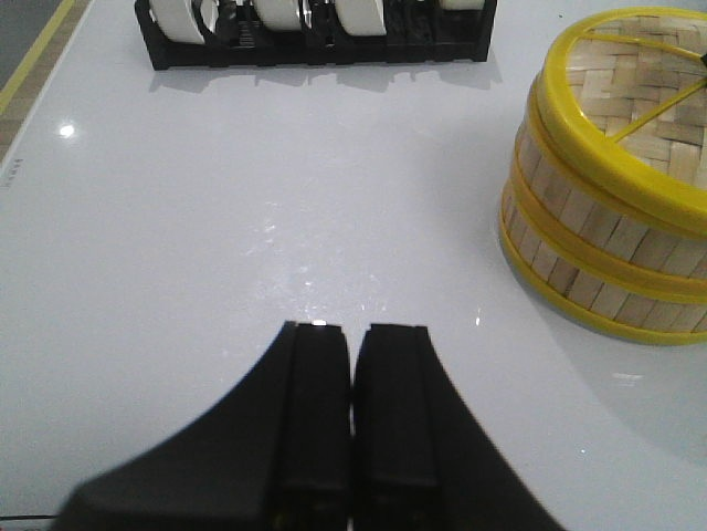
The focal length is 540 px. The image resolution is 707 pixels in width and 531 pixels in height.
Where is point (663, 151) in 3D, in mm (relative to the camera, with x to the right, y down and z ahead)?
(183, -53, 324)

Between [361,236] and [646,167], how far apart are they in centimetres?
22.8

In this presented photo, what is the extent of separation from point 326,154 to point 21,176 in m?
0.300

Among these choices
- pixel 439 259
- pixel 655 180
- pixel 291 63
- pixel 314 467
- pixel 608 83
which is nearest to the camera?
pixel 314 467

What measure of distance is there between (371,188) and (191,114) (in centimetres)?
23.0

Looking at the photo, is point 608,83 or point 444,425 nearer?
point 444,425

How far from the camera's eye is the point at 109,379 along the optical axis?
392 mm

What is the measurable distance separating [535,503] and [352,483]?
0.024 meters

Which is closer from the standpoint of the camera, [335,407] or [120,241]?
[335,407]

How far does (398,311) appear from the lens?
424mm

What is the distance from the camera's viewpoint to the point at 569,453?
13.96 inches

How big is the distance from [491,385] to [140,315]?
0.888 feet

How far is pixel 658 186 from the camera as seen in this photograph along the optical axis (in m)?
0.312

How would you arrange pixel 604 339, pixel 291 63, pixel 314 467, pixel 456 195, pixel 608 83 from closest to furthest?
pixel 314 467
pixel 608 83
pixel 604 339
pixel 456 195
pixel 291 63

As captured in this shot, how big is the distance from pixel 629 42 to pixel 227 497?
41.8cm

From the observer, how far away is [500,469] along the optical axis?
0.249ft

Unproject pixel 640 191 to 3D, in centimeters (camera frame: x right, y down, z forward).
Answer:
(16.5, -2.8, 31.5)

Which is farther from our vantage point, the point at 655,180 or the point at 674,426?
the point at 674,426

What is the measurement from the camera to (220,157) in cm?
54.4

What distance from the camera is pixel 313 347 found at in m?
0.104

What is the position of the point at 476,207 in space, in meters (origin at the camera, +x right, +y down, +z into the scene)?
(0.112, -0.031, 0.496)

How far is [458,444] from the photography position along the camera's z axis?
0.264ft

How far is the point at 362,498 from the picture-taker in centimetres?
7.7
